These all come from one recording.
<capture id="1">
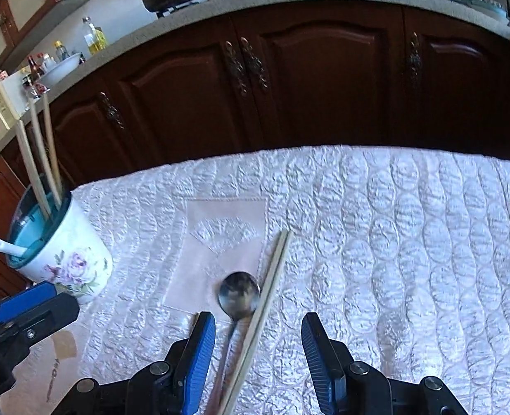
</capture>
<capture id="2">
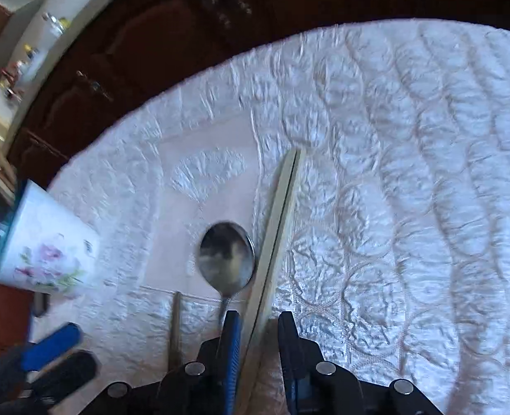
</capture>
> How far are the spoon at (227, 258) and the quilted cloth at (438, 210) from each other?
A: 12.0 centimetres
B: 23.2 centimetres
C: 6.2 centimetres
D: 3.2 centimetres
A
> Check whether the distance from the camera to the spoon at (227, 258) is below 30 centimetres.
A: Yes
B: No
A
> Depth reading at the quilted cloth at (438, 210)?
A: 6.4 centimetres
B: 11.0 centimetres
B
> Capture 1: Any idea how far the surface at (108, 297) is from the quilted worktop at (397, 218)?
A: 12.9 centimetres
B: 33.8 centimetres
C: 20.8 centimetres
B
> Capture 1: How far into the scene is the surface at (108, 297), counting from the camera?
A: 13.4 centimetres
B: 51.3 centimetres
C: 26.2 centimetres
C
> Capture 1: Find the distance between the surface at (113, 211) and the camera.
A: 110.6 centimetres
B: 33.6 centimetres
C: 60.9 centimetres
B
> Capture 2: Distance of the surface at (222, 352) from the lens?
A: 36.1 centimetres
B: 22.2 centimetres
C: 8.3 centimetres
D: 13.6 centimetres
C
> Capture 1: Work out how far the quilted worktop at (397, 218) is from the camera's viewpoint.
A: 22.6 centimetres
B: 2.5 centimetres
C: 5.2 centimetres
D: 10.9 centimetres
A
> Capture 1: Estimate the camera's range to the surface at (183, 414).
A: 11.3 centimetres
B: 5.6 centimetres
B
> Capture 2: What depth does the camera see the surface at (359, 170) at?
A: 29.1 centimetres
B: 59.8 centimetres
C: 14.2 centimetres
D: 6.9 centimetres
C
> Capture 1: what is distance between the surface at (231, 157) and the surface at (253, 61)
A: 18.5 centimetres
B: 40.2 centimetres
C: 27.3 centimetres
B
